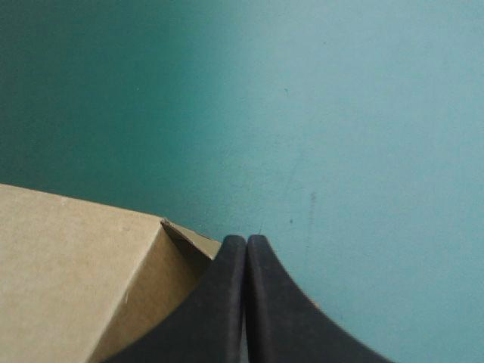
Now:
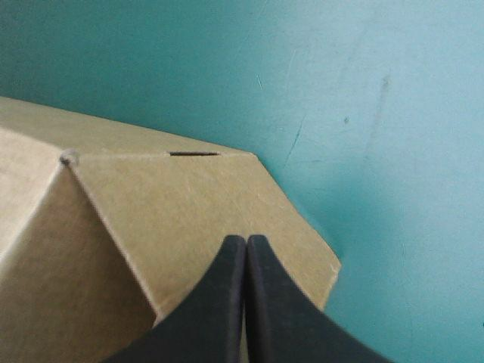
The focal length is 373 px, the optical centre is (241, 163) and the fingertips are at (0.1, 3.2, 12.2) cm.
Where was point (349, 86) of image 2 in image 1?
[291, 199]
